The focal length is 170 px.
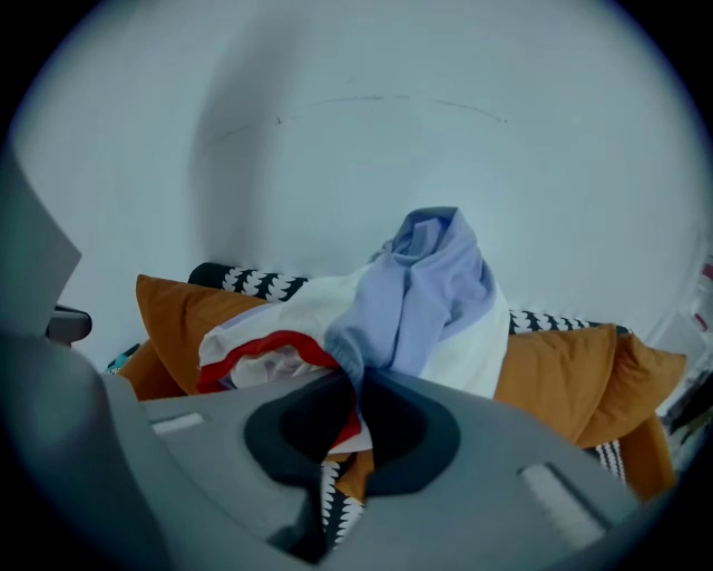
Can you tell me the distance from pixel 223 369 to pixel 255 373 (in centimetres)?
5.3

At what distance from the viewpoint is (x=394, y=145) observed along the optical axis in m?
0.177

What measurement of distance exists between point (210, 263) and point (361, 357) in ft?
1.606

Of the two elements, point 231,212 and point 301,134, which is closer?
point 301,134

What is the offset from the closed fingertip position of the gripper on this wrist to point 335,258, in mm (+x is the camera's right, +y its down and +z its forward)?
(-31, -97, 178)

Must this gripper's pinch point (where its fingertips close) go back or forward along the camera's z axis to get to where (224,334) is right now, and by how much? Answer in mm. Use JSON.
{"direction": "forward", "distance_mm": 41}

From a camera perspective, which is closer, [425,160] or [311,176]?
[425,160]

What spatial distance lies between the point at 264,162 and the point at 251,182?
47mm

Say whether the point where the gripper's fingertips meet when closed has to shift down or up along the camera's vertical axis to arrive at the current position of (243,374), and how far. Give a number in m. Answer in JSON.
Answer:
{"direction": "down", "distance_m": 0.030}

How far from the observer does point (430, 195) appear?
0.655 ft

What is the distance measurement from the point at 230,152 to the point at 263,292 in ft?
0.900

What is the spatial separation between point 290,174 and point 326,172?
2.46 inches

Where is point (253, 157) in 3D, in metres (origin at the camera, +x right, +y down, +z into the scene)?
(-0.176, -0.213, 0.217)

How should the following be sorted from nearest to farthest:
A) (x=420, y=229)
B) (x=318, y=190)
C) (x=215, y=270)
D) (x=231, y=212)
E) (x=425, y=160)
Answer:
(x=420, y=229) < (x=425, y=160) < (x=318, y=190) < (x=231, y=212) < (x=215, y=270)

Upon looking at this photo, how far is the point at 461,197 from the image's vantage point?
189 mm

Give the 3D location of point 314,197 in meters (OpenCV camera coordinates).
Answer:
(-0.066, -0.132, 0.237)

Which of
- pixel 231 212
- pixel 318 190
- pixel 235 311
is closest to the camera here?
pixel 235 311

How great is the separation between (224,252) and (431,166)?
0.454m

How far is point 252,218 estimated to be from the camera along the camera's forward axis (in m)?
0.279

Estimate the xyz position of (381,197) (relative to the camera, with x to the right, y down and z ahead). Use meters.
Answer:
(0.032, -0.119, 0.217)

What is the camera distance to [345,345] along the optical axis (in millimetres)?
100

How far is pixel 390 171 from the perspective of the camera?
196 mm

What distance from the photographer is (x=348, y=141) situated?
7.28 inches

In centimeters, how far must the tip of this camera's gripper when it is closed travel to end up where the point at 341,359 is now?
1.0

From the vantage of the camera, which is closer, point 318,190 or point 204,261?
point 318,190

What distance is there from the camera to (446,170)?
17.7 cm

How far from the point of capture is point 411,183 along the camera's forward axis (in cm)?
19.8
